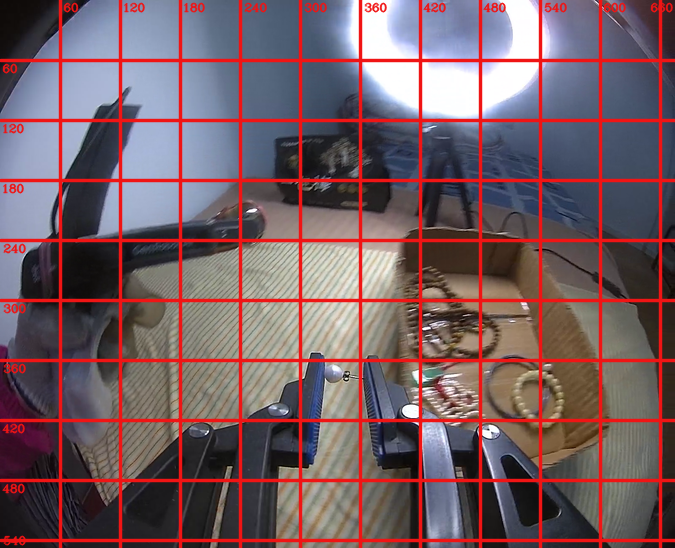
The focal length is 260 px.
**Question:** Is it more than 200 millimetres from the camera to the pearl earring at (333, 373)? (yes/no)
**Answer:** No

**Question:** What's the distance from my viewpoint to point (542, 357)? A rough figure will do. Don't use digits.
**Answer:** Two hundred ten millimetres

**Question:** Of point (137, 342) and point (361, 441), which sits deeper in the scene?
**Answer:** Point (137, 342)

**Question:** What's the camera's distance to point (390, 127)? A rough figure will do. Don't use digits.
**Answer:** Nine hundred fifty-four millimetres

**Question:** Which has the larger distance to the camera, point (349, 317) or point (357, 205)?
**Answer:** Point (357, 205)

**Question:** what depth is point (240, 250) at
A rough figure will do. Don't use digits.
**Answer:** Four hundred twelve millimetres

